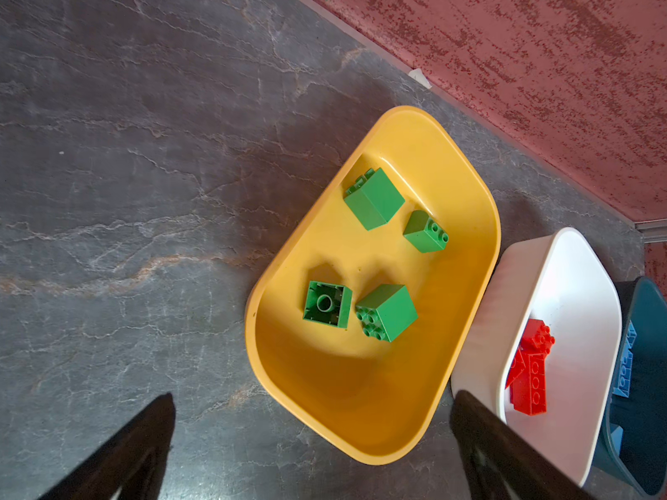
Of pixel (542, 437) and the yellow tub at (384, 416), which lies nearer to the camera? the yellow tub at (384, 416)
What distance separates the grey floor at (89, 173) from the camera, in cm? 18.2 centimeters
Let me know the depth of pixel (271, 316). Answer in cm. 22.9 centimeters
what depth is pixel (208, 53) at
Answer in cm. 22.9 centimeters
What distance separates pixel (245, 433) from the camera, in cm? 21.5 centimeters
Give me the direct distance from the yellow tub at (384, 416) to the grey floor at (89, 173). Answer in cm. 27.8 centimeters
